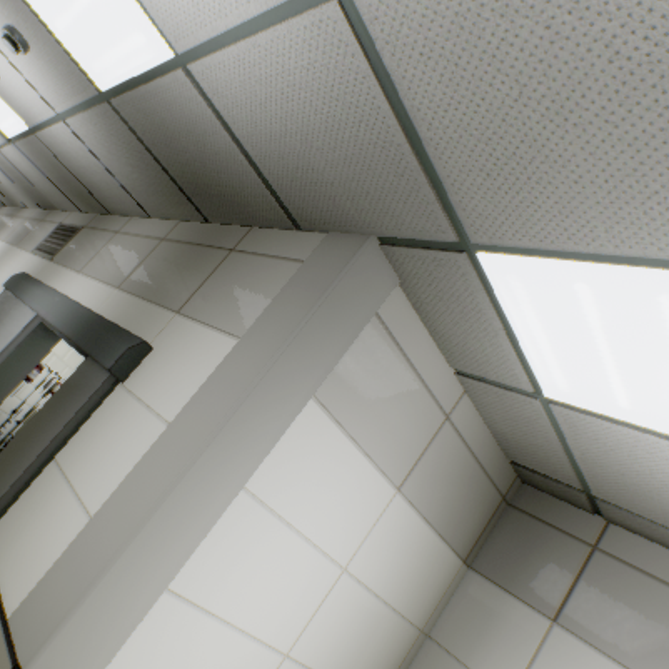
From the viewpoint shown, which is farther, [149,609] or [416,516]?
[416,516]

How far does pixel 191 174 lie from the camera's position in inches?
120

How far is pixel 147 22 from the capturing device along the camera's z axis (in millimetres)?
2090

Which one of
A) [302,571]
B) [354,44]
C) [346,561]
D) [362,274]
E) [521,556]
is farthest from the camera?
[521,556]

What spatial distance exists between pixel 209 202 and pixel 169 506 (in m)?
1.93

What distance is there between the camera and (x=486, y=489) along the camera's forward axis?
3.58m

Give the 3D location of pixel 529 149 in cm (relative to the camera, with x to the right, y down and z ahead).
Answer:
(52, -51, 155)

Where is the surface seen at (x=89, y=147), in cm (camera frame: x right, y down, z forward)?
(-184, -140, 376)

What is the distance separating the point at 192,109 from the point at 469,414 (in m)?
2.26

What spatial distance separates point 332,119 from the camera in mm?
1921

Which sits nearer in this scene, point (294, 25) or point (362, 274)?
point (294, 25)

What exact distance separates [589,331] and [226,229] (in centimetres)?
216

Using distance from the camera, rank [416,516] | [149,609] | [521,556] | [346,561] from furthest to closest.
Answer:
[521,556] → [416,516] → [346,561] → [149,609]

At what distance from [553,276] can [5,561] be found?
99.9 inches

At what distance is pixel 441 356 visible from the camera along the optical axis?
2970 mm

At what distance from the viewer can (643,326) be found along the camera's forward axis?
6.15ft

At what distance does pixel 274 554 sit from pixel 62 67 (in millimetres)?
2923

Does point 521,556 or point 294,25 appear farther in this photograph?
point 521,556

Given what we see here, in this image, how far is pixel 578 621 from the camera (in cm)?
321

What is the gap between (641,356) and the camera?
200cm

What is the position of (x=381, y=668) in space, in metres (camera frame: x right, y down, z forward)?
(0.25, 1.96, 3.23)

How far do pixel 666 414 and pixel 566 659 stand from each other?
5.67 feet

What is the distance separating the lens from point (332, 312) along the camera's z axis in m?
2.34
